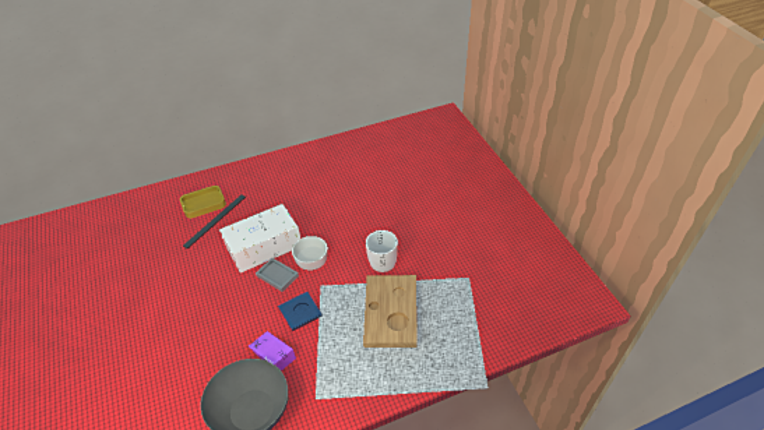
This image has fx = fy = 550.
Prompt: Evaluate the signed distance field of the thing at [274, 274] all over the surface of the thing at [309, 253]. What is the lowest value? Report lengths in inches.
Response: 0.7 inches.

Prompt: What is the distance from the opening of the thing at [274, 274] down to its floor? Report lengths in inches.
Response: 0.3 inches.

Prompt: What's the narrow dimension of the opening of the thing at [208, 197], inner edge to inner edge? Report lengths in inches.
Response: 2.5 inches.

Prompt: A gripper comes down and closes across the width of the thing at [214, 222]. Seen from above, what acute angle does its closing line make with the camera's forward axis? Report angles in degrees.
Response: 57°.

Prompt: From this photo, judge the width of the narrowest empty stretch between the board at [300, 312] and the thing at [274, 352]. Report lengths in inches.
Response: 1.4 inches.

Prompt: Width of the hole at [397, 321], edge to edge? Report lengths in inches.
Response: 1.8 inches.

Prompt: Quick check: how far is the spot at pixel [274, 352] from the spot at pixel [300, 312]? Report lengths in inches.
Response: 4.7 inches.

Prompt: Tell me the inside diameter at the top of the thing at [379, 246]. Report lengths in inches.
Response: 2.6 inches.

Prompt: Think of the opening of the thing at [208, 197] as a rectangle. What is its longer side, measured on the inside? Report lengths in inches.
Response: 3.6 inches.

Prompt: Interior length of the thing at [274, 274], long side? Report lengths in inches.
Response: 2.7 inches.

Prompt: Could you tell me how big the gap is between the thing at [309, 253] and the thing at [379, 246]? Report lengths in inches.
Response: 3.7 inches.

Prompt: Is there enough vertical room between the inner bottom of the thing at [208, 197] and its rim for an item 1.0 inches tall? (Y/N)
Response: N.

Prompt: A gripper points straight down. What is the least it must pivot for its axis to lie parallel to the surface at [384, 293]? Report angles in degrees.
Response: 90°.

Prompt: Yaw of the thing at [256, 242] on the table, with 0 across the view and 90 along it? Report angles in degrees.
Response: 30°.

